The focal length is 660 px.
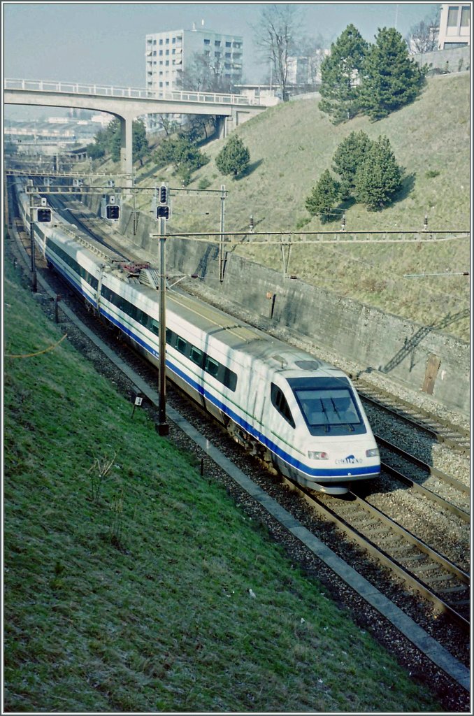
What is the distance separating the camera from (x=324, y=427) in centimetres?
1571

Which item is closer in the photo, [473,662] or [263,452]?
[473,662]

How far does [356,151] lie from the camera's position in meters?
43.2

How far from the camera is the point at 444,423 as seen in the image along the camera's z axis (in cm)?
2212

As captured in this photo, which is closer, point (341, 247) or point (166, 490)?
point (166, 490)

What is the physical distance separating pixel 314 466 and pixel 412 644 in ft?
15.2

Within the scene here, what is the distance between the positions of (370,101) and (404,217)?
21757mm

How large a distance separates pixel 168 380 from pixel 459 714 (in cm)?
1863

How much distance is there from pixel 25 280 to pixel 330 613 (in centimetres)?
3620

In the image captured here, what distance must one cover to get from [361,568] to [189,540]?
3.84 metres

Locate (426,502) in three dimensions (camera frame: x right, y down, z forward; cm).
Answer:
(474, 362, 1655)

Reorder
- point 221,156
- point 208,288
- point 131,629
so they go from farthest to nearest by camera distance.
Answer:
point 221,156 → point 208,288 → point 131,629

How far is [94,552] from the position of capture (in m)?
10.4

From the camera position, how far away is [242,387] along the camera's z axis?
60.7ft

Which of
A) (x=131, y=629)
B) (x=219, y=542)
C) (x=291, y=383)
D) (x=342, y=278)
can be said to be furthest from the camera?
(x=342, y=278)

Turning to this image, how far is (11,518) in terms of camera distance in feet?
33.4

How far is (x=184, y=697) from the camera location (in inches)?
316

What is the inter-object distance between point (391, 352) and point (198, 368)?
9826 mm

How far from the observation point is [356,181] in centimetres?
4259

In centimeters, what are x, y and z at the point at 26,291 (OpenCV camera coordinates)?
(-1192, -378, 3734)

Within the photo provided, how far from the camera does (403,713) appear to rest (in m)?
8.83

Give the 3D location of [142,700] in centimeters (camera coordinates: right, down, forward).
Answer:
(-109, 396, 762)
